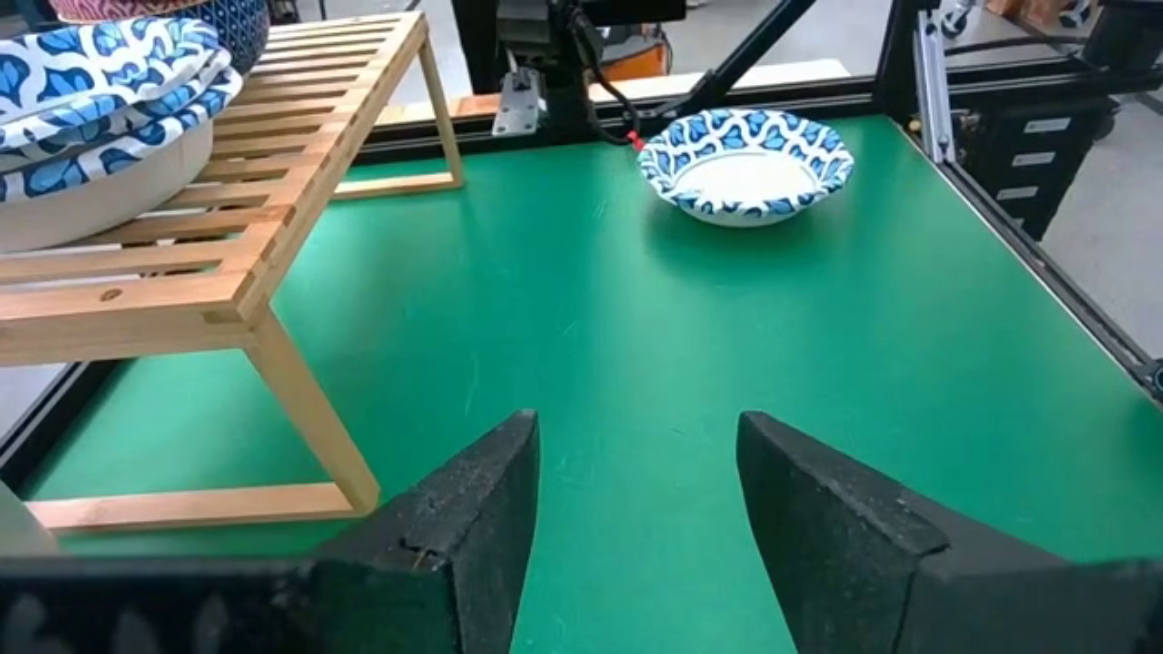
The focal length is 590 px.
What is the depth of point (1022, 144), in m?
0.662
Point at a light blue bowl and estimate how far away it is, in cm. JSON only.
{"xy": [740, 164], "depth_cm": 58.4}
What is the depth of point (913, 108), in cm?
62.6
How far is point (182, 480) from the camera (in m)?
0.375
